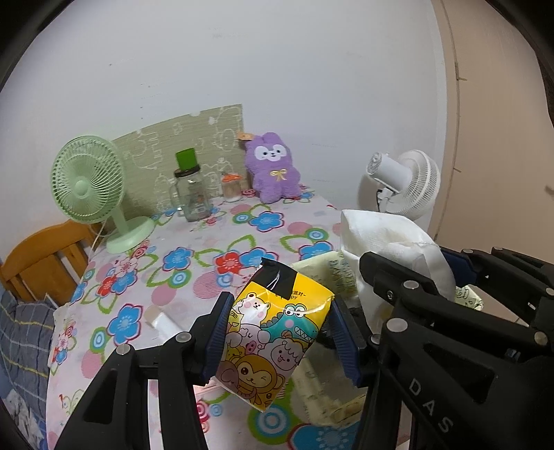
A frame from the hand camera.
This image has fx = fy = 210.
> Please state which is smaller in reality, the purple plush rabbit or the yellow cartoon-print tissue pack.
yellow cartoon-print tissue pack
> i need to know: does the purple plush rabbit go farther from the camera or closer to the camera when it's moved to the yellow cartoon-print tissue pack?
closer
> in the photo, does the yellow cartoon-print tissue pack have to go down or up to get to the purple plush rabbit?
up
